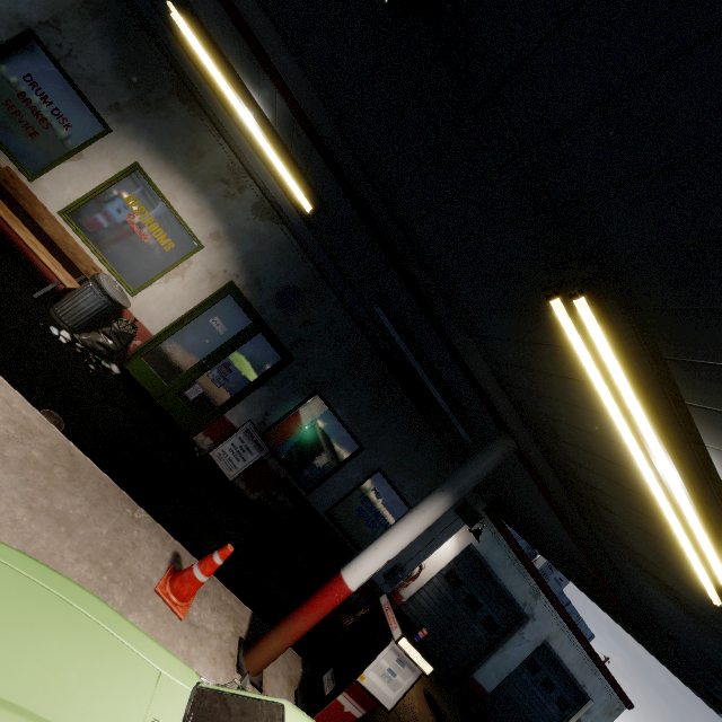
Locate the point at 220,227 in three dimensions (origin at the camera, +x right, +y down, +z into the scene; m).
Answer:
(-2.62, -2.50, 6.74)

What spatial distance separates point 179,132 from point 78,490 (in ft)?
19.8

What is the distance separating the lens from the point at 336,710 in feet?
13.1

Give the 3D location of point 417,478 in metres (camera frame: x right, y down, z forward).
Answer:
(1.33, 2.75, 8.42)

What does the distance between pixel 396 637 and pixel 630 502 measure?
2806 mm

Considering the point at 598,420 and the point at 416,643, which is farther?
the point at 416,643

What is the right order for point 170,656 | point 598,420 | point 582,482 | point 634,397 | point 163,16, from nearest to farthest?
point 634,397 → point 170,656 → point 598,420 → point 582,482 → point 163,16

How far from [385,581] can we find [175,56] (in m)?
11.2

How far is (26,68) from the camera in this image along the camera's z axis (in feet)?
19.1

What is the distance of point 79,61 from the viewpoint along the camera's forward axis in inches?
233

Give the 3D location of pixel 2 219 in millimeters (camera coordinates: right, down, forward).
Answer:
(-5411, -2139, 5453)

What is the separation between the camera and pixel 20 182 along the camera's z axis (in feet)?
19.1

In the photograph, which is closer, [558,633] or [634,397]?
[634,397]

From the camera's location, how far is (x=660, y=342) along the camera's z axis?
6.34 feet

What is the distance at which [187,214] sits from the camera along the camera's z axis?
658 centimetres

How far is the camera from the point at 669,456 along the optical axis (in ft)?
7.49

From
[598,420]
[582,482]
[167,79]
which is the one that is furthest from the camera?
[167,79]

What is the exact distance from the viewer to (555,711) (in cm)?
1200

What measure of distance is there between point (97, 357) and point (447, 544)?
9.34 m

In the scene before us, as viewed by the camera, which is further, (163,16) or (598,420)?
(163,16)

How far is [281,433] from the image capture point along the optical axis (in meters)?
7.57

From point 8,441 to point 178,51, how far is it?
6.56 m

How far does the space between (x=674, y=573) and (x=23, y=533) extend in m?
5.83
